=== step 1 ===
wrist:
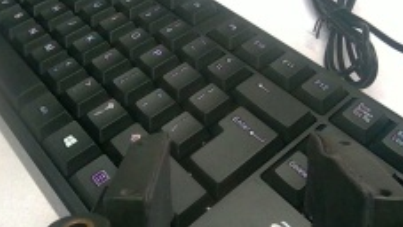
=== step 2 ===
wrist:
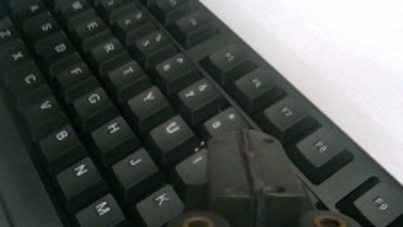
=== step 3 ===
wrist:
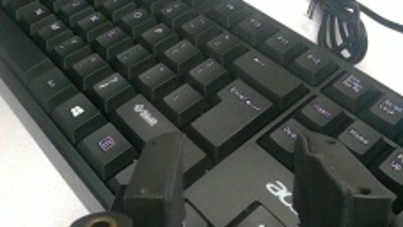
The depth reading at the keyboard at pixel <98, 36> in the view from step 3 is 20.5 centimetres.
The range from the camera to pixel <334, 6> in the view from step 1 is 23.2 centimetres.
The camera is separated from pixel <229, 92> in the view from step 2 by 16.5 centimetres.
